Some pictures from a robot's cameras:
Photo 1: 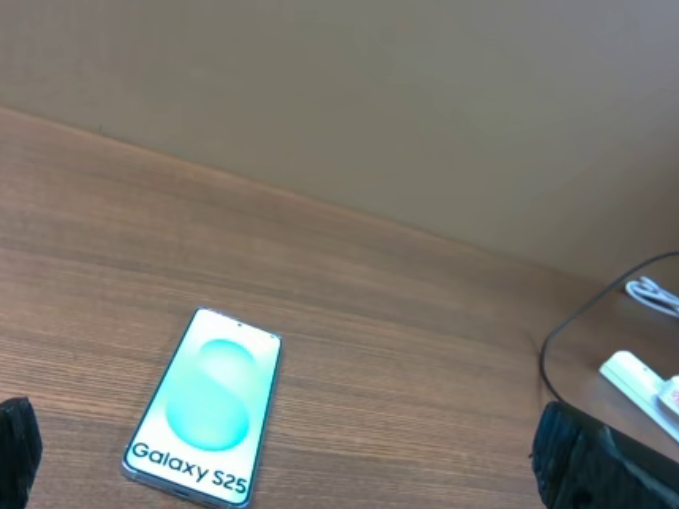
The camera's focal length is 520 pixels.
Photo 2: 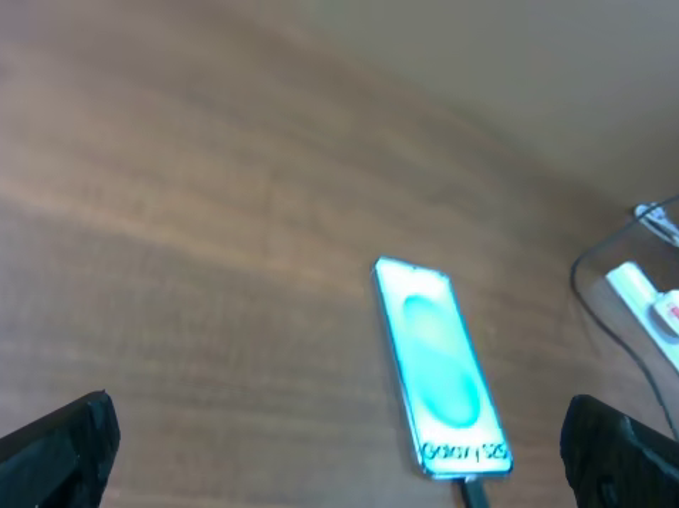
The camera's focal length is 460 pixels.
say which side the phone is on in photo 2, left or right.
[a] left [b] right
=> b
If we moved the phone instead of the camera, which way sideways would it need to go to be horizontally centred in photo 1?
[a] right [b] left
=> a
